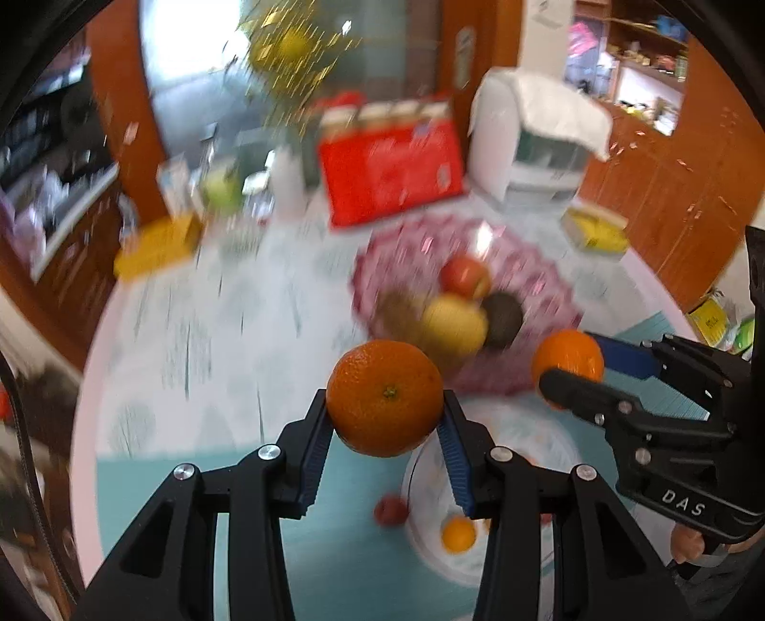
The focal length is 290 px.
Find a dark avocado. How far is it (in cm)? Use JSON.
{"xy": [502, 319], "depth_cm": 30.6}
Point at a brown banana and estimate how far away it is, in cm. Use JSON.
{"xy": [397, 308], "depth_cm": 28.0}
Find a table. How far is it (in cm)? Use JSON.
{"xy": [200, 344], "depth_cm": 33.6}
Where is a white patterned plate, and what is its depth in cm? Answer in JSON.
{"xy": [540, 440], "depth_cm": 26.9}
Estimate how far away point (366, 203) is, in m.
0.446
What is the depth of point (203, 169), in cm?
40.4
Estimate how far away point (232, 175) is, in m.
0.433
